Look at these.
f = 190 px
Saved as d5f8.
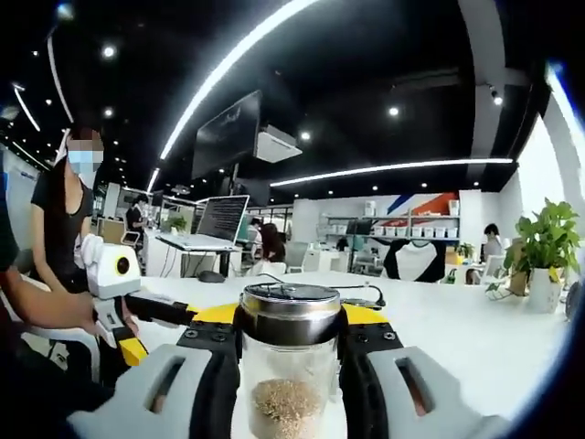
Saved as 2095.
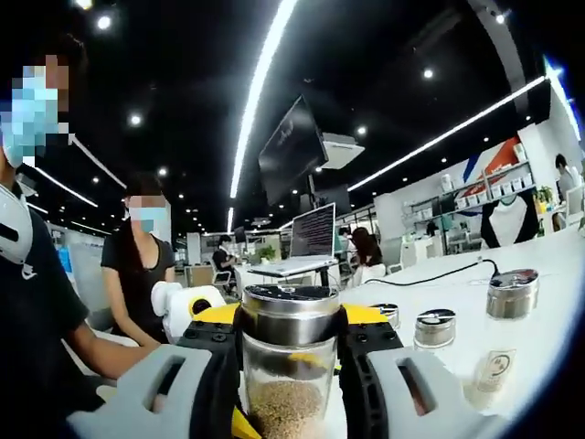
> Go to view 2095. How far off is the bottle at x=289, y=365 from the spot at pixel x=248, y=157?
4.08 metres
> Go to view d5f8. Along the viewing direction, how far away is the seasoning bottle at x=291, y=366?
0.08 metres
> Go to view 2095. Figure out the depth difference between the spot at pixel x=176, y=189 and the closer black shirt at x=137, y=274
4.01 metres
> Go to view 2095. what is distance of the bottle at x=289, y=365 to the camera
0.08 metres
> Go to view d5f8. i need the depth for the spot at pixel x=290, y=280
0.83 metres
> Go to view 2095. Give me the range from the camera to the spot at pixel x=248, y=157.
3.83 metres
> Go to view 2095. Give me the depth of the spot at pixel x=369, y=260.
2.10 metres
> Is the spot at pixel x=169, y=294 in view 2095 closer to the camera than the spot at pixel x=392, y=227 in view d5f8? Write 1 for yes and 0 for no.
1
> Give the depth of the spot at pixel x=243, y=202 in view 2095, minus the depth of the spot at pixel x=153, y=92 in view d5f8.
3.85 metres
